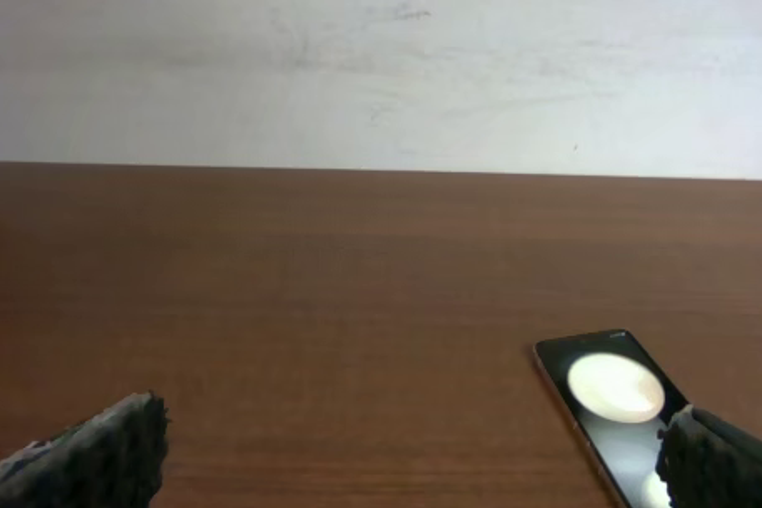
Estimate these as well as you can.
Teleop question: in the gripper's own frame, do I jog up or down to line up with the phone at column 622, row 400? Down.
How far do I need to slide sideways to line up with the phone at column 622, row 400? Right by 0.12 m.
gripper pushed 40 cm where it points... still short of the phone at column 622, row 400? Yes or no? No.
